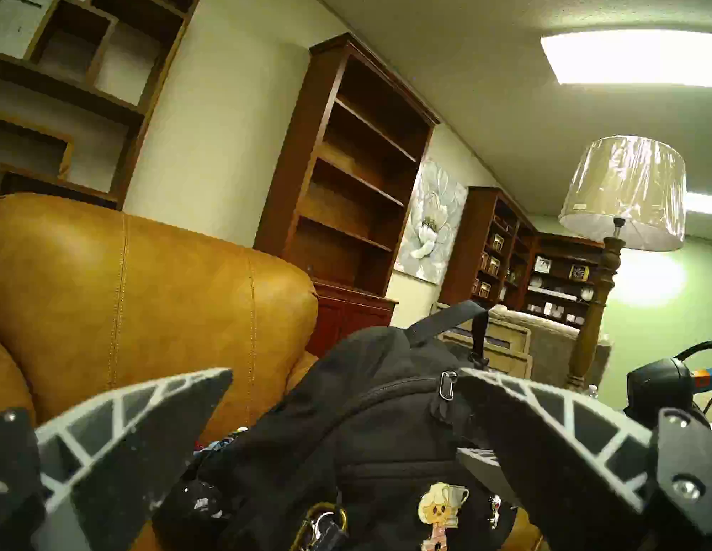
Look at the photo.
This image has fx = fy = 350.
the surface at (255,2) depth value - 1.64 m.
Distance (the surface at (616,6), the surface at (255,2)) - 1.81 m.
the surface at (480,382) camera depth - 0.10 m.
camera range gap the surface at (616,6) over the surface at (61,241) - 0.75 m.
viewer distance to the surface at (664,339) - 3.48 m.
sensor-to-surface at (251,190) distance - 1.88 m.
